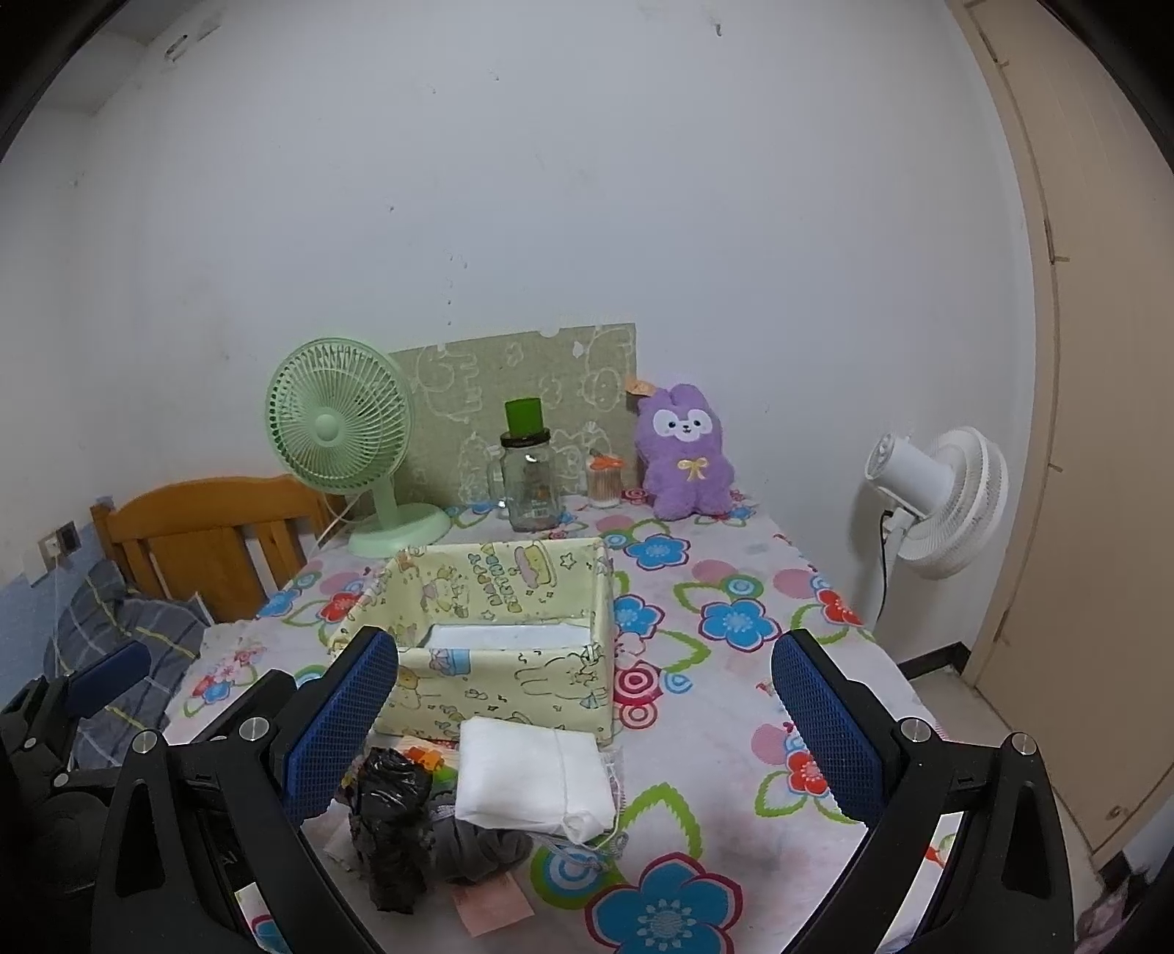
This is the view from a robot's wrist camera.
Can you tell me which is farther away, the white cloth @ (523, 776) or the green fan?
the green fan

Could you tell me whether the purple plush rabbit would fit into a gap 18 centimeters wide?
yep

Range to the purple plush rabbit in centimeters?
65.4 centimeters

